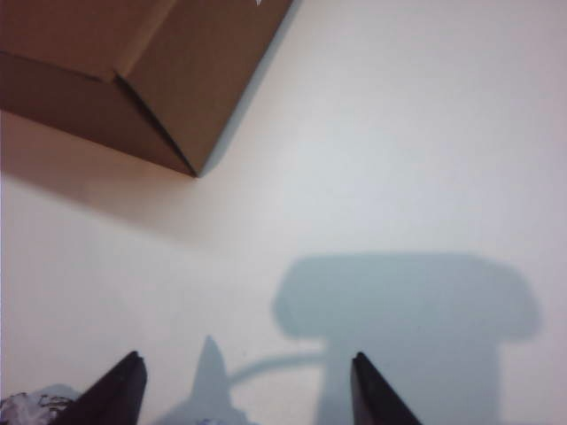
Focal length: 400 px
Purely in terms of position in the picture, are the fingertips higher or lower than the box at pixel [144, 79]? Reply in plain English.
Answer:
In the picture, the fingertips appear lower than the box at pixel [144, 79].
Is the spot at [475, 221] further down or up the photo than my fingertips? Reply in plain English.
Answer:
The spot at [475, 221] is further up in the photo.
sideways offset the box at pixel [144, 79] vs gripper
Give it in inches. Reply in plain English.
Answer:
Best guess: 1.3 inches to the left.
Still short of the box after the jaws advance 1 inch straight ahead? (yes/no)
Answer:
Yes
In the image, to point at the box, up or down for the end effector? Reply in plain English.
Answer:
Up, in its own frame.
